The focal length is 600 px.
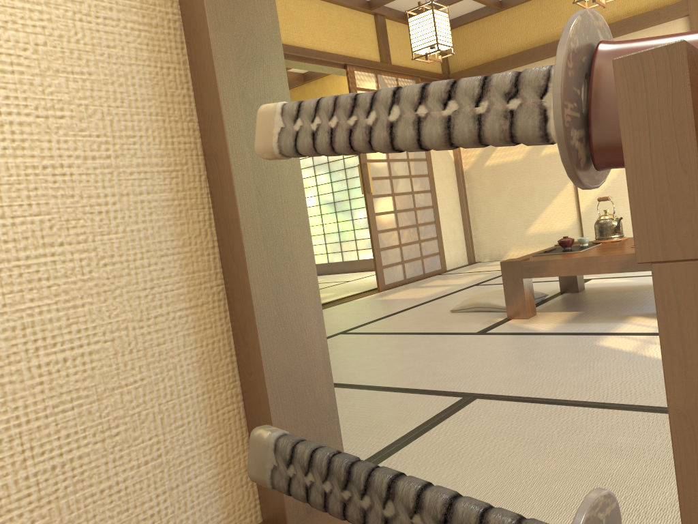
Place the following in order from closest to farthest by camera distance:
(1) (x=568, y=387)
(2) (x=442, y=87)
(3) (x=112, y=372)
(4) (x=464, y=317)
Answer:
(2) (x=442, y=87) → (3) (x=112, y=372) → (1) (x=568, y=387) → (4) (x=464, y=317)

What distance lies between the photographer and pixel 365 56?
634 centimetres

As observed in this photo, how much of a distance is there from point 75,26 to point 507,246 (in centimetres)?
686

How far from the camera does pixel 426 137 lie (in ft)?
1.14

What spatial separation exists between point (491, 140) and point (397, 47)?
22.7ft

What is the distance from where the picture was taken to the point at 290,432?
3.93 ft

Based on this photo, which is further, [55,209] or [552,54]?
[552,54]

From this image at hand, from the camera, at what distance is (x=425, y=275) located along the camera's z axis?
22.0 feet

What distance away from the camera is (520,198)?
23.7 ft

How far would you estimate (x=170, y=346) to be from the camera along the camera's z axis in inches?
43.0

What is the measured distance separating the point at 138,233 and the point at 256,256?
22 centimetres

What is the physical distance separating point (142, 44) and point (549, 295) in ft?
12.1

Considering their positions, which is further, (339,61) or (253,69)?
(339,61)

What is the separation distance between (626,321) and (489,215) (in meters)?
4.51

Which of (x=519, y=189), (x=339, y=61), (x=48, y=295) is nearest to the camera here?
(x=48, y=295)

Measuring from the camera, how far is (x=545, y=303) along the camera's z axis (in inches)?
156

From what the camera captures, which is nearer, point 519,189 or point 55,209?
point 55,209

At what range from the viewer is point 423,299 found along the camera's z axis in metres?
4.99

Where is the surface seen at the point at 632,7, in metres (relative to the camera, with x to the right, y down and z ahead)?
(2.89, -2.59, 6.16)

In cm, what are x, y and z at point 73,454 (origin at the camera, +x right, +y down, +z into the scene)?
(-43, 30, 95)

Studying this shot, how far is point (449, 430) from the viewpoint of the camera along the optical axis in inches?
76.3

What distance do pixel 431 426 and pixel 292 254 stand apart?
102 centimetres

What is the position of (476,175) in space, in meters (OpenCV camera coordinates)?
(1.59, -1.09, 7.55)
